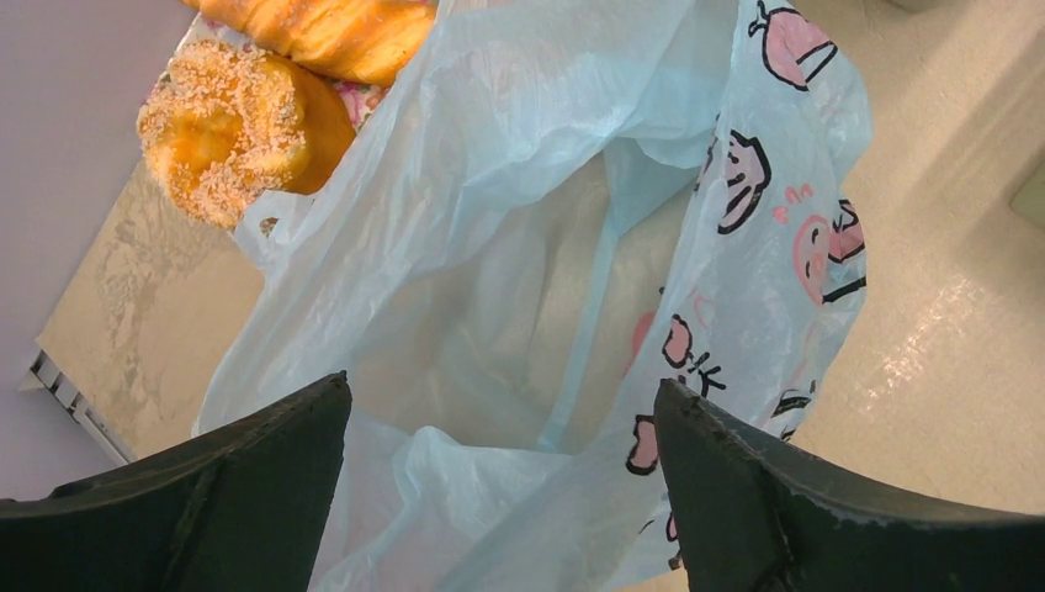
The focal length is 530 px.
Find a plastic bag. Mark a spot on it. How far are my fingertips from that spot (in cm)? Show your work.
Where the fingertips would meet: at (502, 387), depth ≈ 14.8 cm
Plastic bag: at (509, 270), depth ≈ 37.2 cm
Ahead = object depth - fingertip depth = 37.2 - 14.8 = 22.4 cm
Right of the fingertips ≈ -0.7 cm
Down from the fingertips ≈ -4.5 cm
Straight-line distance = sqrt(ahead^2 + right^2 + down^2) = sqrt(22.4^2 + (-0.7)^2 + (-4.5)^2) = 22.9 cm
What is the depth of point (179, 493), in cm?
7.4
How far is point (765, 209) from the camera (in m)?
0.201
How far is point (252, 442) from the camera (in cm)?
9.4
